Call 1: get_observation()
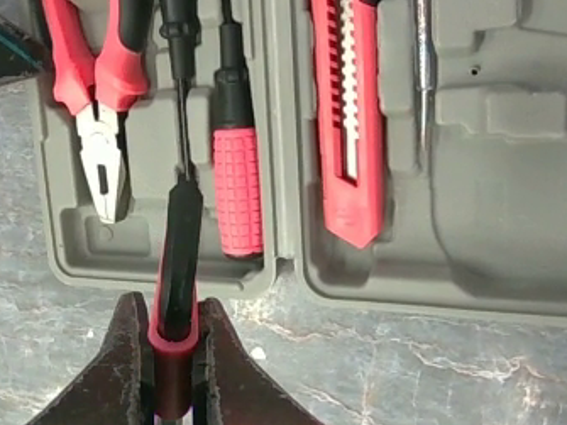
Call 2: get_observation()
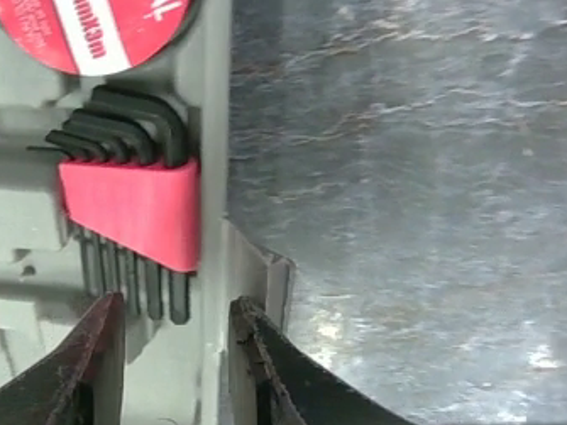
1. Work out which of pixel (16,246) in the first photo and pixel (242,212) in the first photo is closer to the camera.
pixel (242,212) in the first photo
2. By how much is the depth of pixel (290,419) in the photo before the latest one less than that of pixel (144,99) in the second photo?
2.4 in
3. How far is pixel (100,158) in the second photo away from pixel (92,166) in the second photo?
approximately 0.1 in
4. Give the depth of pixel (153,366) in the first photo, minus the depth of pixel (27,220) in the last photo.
-2.1 in
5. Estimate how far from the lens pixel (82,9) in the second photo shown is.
approximately 5.1 in
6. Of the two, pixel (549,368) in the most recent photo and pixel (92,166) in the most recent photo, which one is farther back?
pixel (549,368) in the most recent photo
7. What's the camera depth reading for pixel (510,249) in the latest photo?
approximately 7.1 in
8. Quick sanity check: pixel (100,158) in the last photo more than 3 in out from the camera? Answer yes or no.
yes
